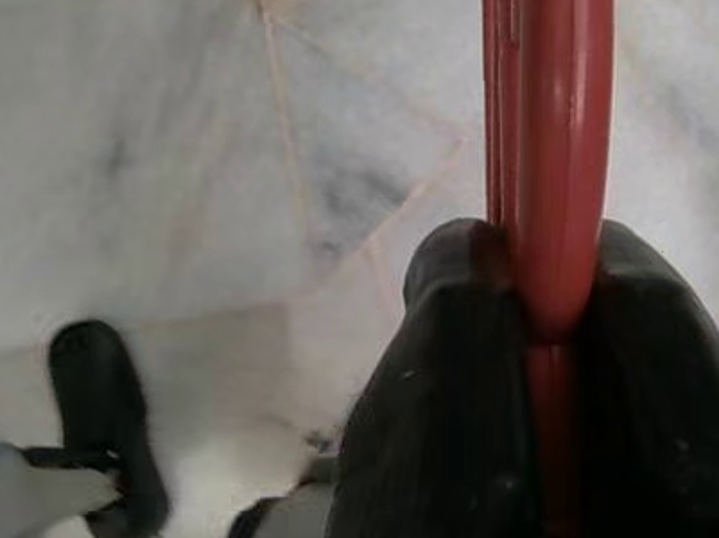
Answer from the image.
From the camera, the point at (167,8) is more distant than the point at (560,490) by 60.8 centimetres.
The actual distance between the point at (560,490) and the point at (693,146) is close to 65.9 centimetres.
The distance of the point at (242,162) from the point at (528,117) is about 61.2 centimetres.
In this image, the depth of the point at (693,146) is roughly 64.2 centimetres.
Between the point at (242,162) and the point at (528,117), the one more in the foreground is the point at (528,117).
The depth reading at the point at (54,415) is 66.9 centimetres.
